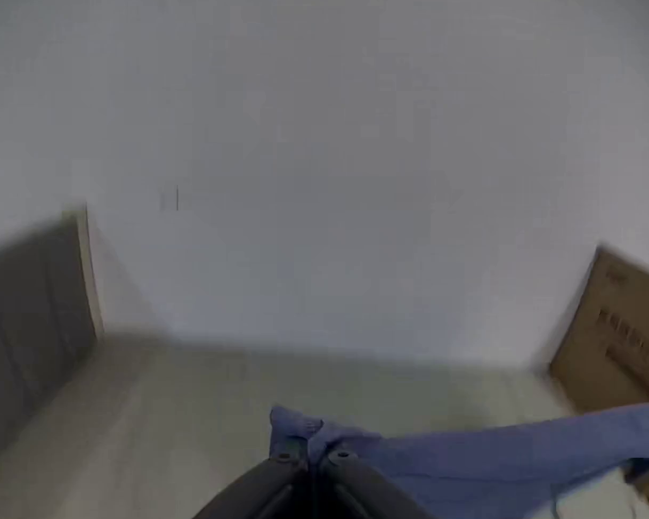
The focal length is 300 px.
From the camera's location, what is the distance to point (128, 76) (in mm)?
561

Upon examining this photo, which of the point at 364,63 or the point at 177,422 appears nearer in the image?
the point at 177,422

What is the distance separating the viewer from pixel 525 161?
651 mm

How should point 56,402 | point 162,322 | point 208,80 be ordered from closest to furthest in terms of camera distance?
point 56,402
point 208,80
point 162,322

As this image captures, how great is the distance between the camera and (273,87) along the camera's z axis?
0.599 m

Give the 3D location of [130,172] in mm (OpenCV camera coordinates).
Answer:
(-467, -234, 634)

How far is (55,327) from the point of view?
52.3 cm

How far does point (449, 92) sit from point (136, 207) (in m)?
0.790

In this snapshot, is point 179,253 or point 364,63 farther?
point 179,253

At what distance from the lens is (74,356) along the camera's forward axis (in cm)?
56.4

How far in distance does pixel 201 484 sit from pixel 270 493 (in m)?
0.430

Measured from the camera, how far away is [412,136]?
638 mm

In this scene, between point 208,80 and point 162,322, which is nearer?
point 208,80

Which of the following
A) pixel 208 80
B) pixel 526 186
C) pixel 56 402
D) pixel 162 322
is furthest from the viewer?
pixel 162 322

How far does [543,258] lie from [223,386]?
905mm

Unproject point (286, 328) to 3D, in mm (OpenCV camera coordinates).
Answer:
(-101, 181, 779)

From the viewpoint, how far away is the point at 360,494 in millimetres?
63

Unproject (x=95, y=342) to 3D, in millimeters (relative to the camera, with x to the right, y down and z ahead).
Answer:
(-610, 194, 631)

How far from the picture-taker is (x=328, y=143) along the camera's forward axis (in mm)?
641

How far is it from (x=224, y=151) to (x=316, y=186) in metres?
0.221

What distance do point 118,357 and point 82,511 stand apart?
0.411 m

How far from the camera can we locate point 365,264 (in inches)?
28.68

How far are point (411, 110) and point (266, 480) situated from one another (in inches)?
28.08
